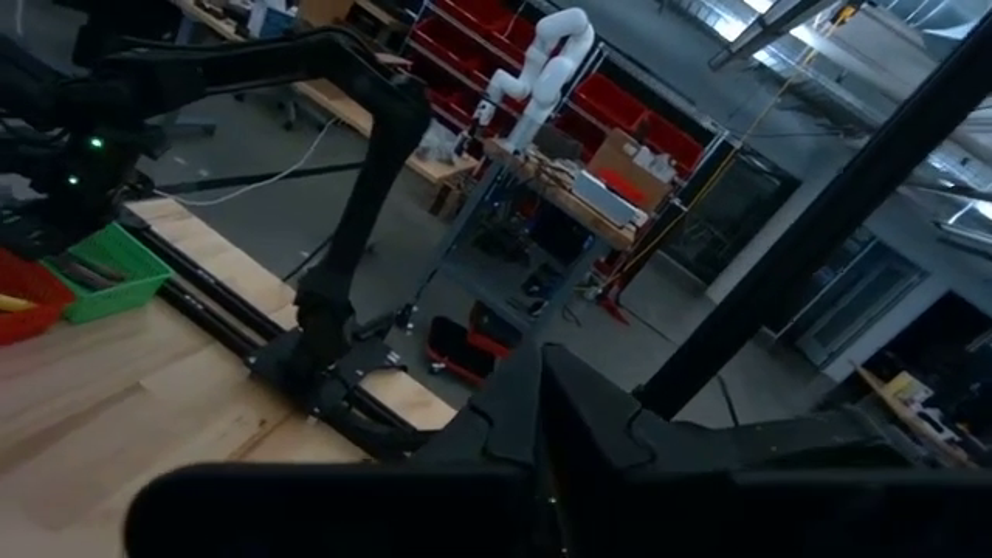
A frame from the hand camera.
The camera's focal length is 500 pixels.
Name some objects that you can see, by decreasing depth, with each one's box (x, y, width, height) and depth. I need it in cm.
- wooden table: [856, 366, 122, 102]; 448.8 cm
- red plastic bin: [412, 17, 78, 68]; 417.5 cm
- red plastic bin: [485, 16, 51, 51]; 412.8 cm
- red plastic bin: [574, 73, 72, 59]; 393.9 cm
- red storage rack: [639, 112, 65, 66]; 377.3 cm
- cardboard box: [587, 129, 86, 85]; 265.5 cm
- wooden table: [484, 140, 153, 111]; 212.7 cm
- green plastic bin: [45, 223, 127, 101]; 64.4 cm
- wooden table: [0, 200, 454, 358]; 49.9 cm

